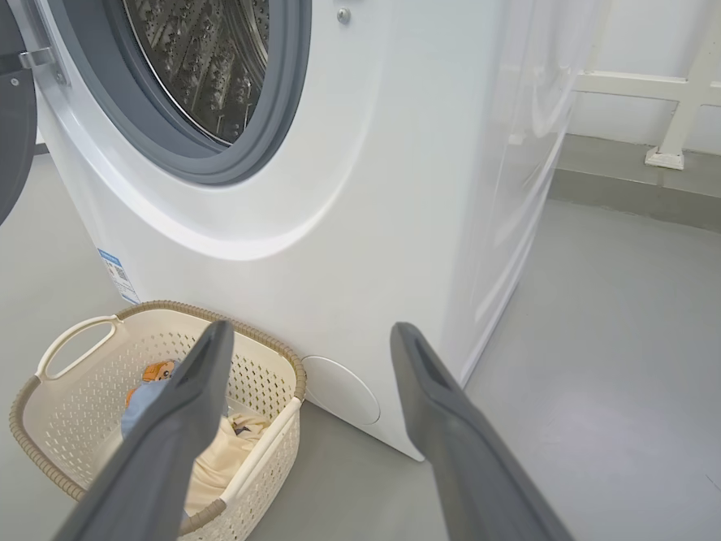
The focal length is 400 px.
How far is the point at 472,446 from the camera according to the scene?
7.3cm

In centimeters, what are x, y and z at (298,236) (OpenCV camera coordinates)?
(-5.6, -3.0, 35.2)

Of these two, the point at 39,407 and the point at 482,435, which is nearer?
the point at 482,435

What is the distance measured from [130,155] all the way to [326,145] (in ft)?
0.962

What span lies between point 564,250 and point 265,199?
0.666m

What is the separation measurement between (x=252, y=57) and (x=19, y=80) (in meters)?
0.380

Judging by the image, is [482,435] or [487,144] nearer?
[482,435]

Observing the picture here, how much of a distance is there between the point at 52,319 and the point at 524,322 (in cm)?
83.8

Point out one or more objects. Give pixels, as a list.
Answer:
- steel drum (202,50)

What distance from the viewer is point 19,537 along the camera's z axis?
0.371m

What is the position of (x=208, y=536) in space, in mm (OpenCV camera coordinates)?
(-129, 228, 308)

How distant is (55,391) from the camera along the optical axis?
407 mm

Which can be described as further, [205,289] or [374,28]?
[205,289]

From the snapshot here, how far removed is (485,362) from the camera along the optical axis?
60.4 centimetres

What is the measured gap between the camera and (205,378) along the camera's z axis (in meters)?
0.079

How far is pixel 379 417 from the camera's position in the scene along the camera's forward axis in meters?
0.438

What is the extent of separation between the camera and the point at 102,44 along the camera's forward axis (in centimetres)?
42.3

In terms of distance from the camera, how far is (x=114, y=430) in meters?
0.477
